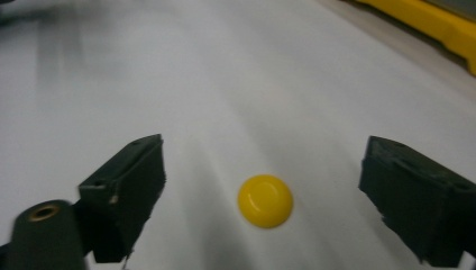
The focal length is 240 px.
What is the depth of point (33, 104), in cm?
18.6
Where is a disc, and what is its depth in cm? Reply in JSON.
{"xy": [265, 200], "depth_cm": 12.6}
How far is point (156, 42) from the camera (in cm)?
22.7
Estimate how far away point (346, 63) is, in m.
0.196
